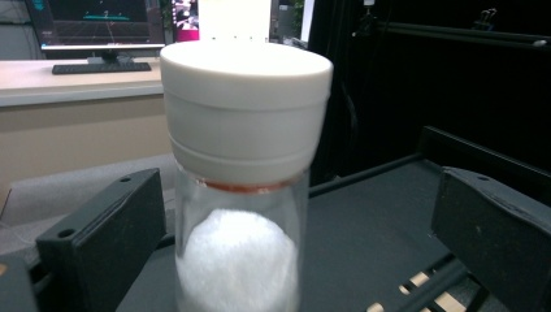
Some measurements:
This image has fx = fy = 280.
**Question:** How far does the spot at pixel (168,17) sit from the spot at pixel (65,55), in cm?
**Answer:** 103.5

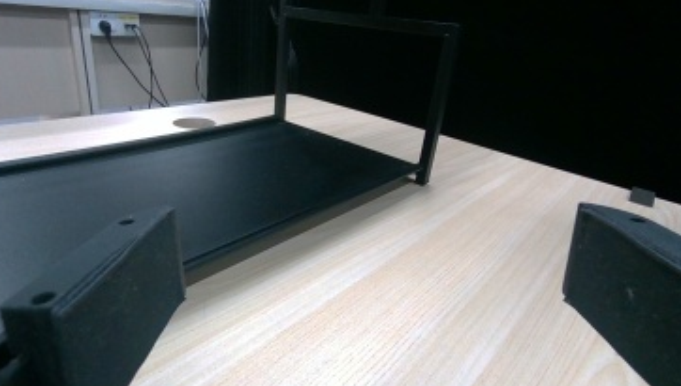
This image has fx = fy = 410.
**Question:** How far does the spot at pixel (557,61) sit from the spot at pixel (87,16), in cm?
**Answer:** 150.1

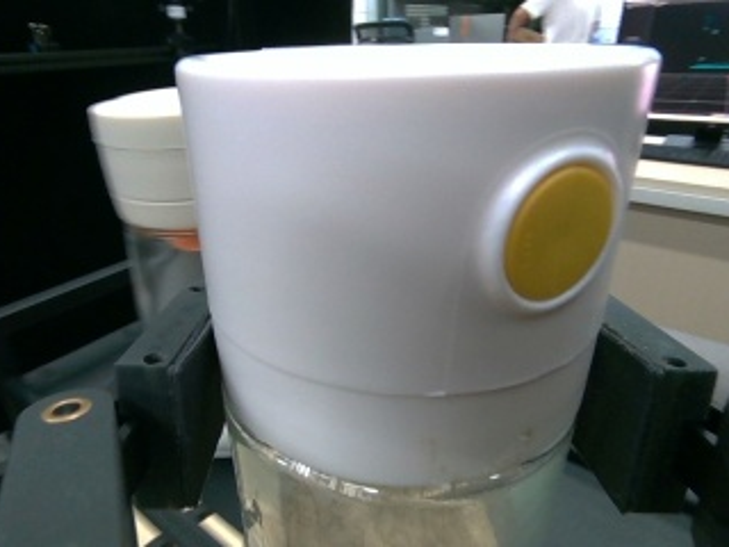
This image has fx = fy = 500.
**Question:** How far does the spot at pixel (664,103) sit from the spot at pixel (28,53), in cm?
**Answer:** 305.8

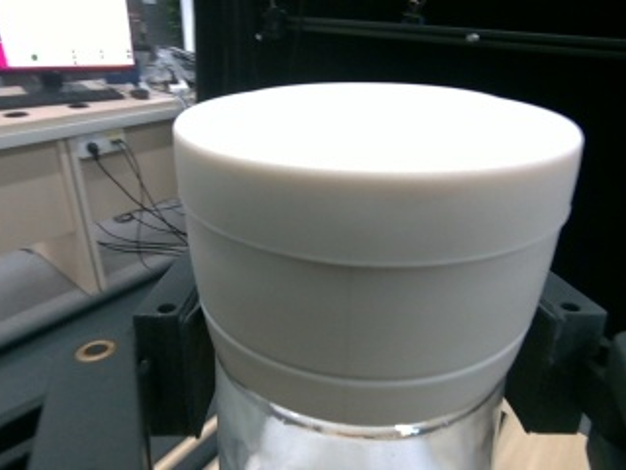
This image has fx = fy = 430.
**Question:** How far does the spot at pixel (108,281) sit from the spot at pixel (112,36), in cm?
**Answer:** 104.1

